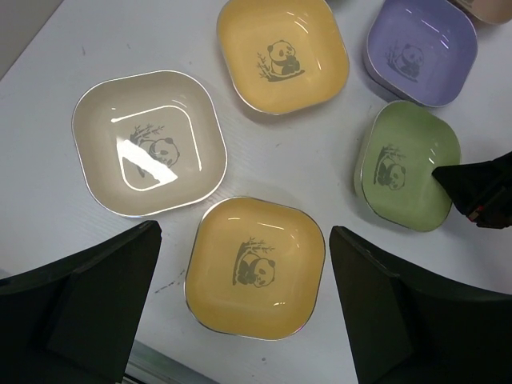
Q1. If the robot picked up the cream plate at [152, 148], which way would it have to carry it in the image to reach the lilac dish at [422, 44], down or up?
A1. Up.

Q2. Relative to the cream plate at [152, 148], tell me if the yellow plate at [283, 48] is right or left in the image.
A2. Right.

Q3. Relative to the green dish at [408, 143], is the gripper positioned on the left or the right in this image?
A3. Left.

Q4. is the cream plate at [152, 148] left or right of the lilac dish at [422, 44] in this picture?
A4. Left.

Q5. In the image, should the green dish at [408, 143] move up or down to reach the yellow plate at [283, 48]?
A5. Up.

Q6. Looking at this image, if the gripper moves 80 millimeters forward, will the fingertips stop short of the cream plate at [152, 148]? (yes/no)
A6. Yes.

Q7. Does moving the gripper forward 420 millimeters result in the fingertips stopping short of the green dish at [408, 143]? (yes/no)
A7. No.

